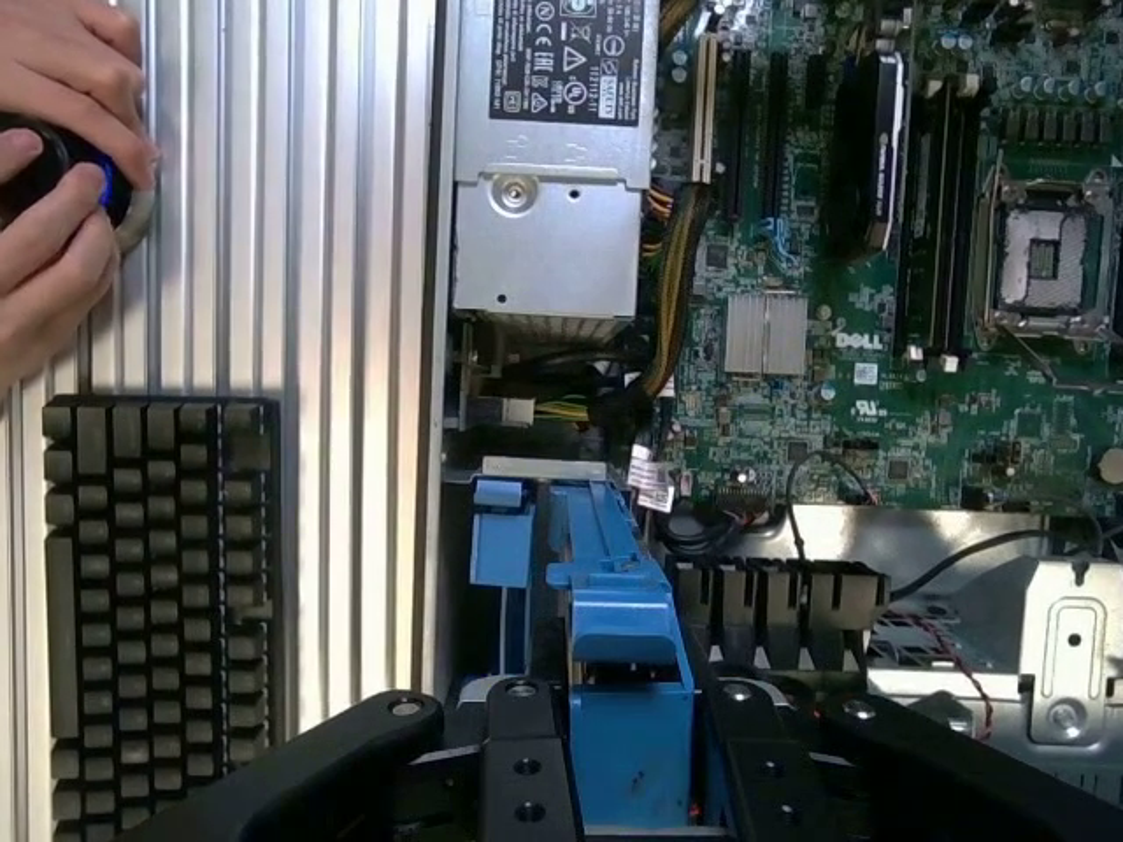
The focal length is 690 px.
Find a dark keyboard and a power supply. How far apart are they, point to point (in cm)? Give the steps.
Dark keyboard: at (157, 595), depth ≈ 37.8 cm
Power supply: at (544, 193), depth ≈ 23.4 cm
Difference across the image ≈ 27.8 cm
Depth difference = 37.8 - 23.4 = 14.4 cm
Straight-line distance = √(difference across the image² + depth difference²) = √(27.8² + 14.4²) = 31.3 cm
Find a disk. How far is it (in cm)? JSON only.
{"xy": [618, 634], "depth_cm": 12.1}
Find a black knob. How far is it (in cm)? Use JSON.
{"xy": [48, 181], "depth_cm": 34.8}
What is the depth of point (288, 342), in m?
0.406
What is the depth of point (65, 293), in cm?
33.9
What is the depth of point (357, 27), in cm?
39.6
